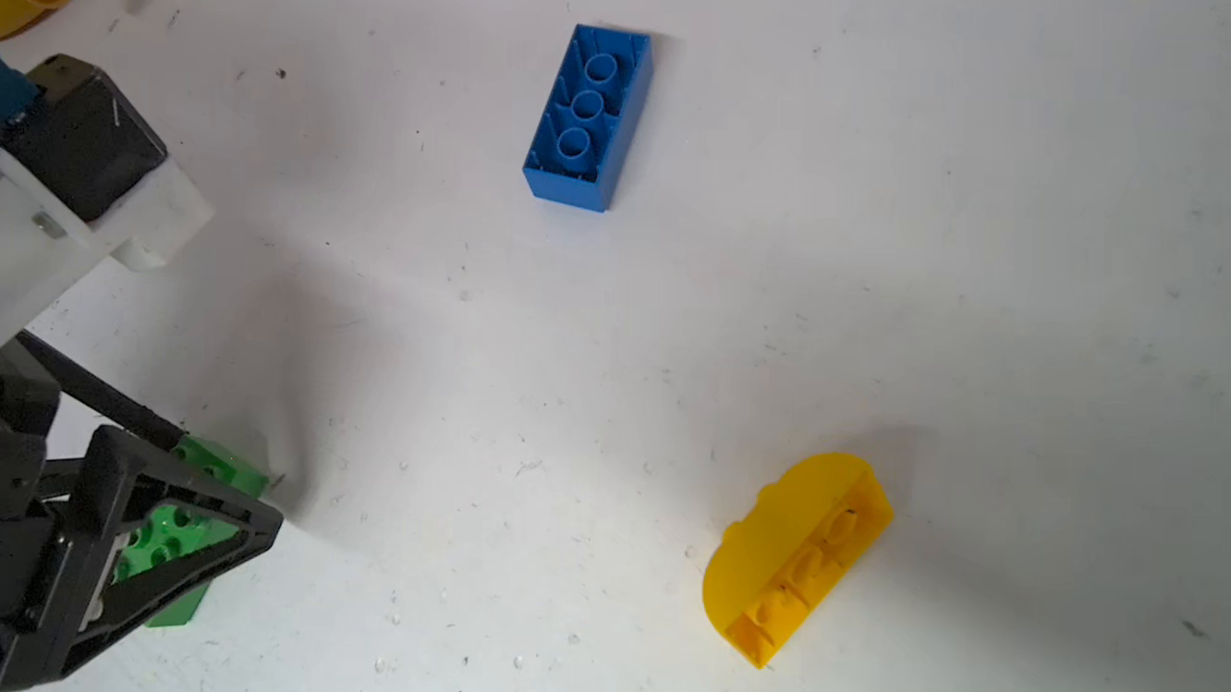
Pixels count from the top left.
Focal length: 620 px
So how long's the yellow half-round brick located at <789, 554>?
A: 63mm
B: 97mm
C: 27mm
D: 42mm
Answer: A
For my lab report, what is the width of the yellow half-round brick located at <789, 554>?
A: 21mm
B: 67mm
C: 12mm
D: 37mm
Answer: D
